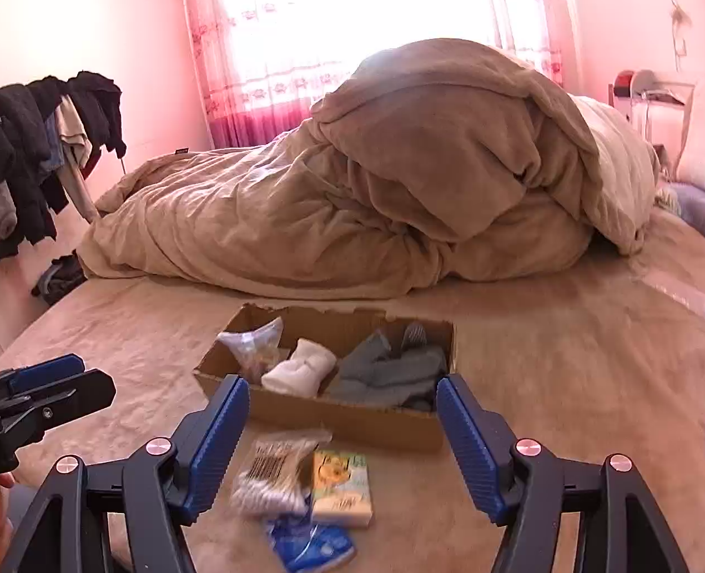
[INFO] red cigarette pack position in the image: No red cigarette pack visible
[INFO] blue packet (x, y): (310,544)
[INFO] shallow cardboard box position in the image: (348,425)
